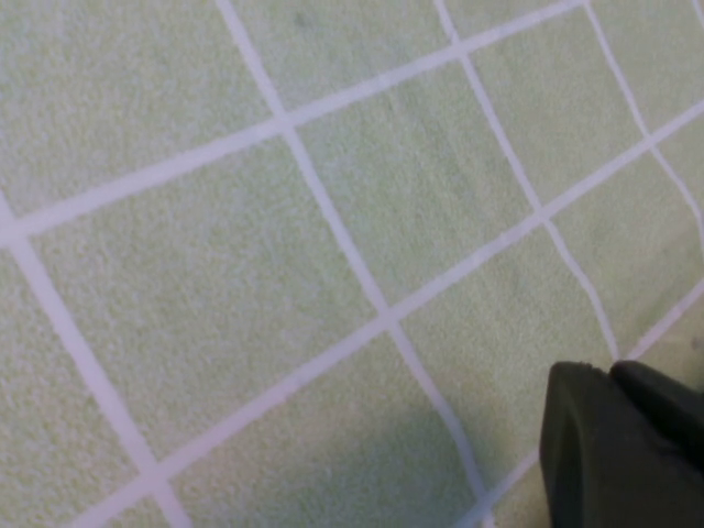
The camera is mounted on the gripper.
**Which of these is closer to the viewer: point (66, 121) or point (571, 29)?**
point (66, 121)

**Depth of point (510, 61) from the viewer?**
~14.7 centimetres

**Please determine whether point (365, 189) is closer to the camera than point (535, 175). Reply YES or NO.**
YES

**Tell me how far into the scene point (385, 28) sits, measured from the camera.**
~13.0 centimetres

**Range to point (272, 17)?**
~11.7 centimetres

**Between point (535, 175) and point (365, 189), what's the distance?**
~4.4 centimetres

